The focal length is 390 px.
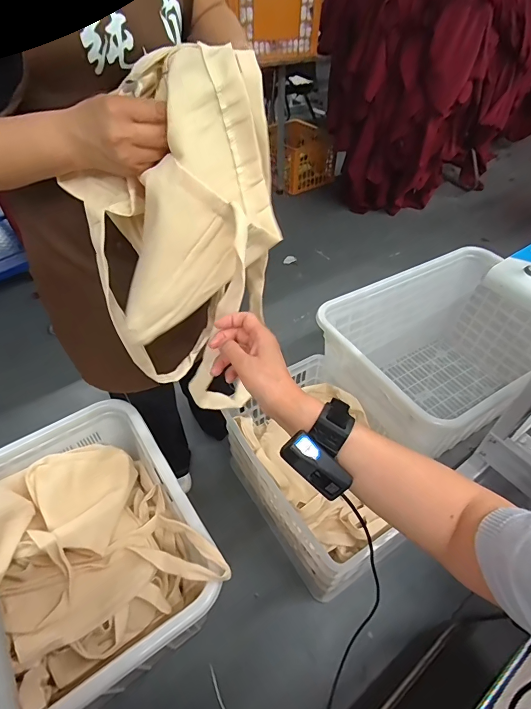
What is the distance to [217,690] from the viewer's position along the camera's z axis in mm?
824

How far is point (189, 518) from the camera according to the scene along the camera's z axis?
2.333 feet

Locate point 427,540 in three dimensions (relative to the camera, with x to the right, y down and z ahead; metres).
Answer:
(0.153, 0.176, 0.364)

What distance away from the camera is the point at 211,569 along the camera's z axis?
0.648 m

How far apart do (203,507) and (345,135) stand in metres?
1.817

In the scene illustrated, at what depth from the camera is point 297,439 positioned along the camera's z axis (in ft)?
1.202

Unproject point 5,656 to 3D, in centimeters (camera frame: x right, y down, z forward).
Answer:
(-22.3, 25.8, 33.0)

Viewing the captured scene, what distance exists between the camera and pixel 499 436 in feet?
3.265

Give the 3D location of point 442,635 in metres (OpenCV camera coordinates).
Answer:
(0.394, 0.625, 0.857)

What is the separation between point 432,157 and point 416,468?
1.932m

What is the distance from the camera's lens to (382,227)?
205.0 cm

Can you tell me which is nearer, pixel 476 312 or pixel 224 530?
pixel 224 530

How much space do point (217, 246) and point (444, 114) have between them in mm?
1704

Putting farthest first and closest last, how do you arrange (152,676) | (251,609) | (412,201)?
1. (412,201)
2. (251,609)
3. (152,676)

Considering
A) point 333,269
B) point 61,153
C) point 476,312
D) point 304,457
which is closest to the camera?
point 304,457

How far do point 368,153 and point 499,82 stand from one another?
562 mm

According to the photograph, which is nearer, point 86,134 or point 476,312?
point 86,134

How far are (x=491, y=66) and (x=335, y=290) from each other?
1.044 m

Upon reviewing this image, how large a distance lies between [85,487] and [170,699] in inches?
18.98

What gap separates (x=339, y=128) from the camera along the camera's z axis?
6.318ft

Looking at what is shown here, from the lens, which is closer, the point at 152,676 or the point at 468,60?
the point at 152,676

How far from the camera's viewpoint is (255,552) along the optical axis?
1.006 meters

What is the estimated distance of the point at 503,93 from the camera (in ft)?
5.383
